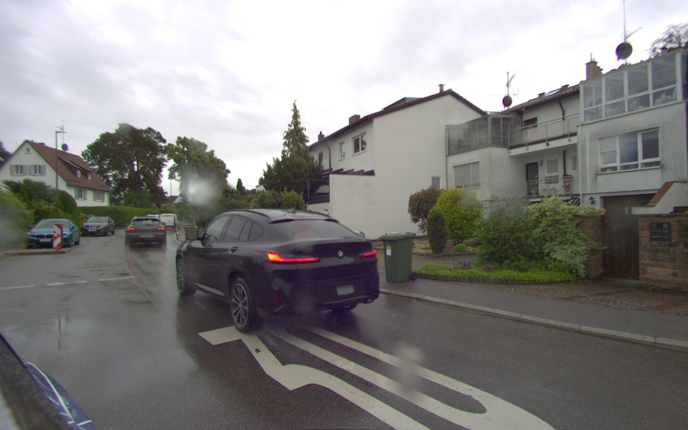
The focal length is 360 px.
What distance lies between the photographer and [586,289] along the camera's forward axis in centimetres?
796

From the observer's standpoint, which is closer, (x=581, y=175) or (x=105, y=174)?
(x=581, y=175)

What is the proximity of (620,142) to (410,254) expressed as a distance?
53.7ft

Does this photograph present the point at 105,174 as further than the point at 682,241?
Yes

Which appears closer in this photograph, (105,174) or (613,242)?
(613,242)

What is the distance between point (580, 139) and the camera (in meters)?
16.8

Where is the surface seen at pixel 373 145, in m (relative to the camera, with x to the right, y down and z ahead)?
(2.19, -4.13, 22.20)

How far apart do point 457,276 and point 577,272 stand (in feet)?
9.85

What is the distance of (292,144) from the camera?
1082 inches

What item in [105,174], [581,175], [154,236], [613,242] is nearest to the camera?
[613,242]

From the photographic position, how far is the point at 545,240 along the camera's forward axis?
889cm

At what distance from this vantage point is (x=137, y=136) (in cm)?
7441

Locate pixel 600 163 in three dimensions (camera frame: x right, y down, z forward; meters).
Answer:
(11.84, -2.20, 16.16)

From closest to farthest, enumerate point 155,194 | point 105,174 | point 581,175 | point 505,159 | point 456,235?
point 456,235 < point 581,175 < point 505,159 < point 105,174 < point 155,194

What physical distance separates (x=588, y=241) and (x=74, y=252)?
19.7 metres

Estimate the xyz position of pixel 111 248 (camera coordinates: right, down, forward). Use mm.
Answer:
(-12255, 1802, 19332)

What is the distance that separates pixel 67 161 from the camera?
49239 millimetres

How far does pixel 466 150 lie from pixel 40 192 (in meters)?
31.5

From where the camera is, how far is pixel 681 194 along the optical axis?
12904 millimetres

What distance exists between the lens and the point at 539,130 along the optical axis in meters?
21.9

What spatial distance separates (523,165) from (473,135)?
4453 millimetres

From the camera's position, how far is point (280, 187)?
2471 cm

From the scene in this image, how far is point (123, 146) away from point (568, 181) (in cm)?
8090
